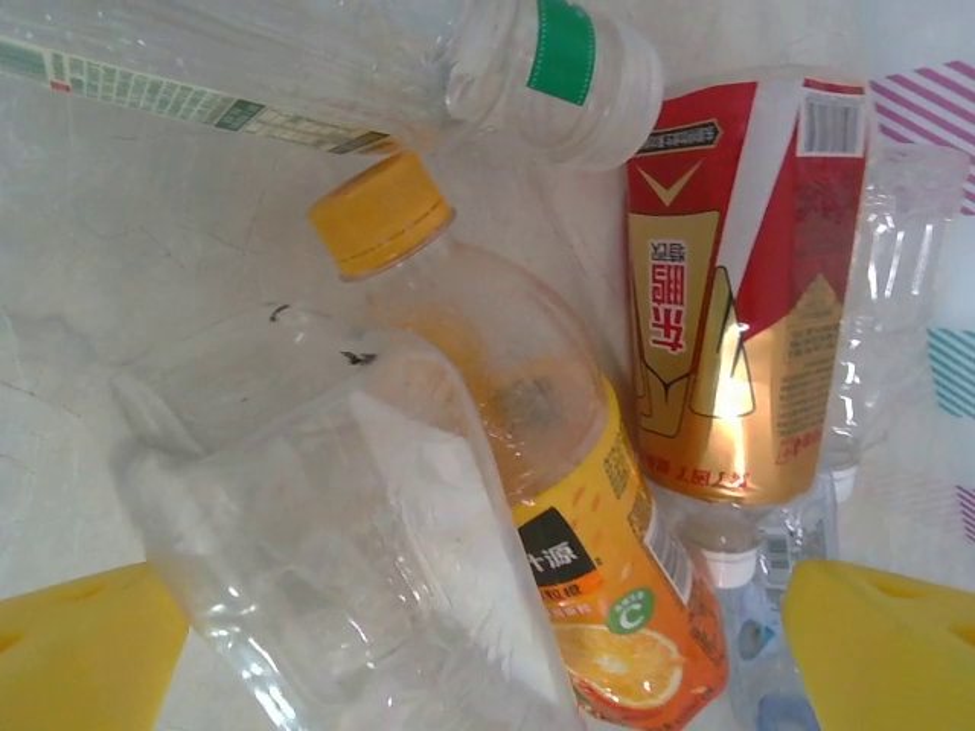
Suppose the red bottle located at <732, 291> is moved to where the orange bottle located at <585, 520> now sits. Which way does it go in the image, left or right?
left

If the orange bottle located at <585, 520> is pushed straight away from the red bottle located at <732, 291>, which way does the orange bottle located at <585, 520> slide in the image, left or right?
left

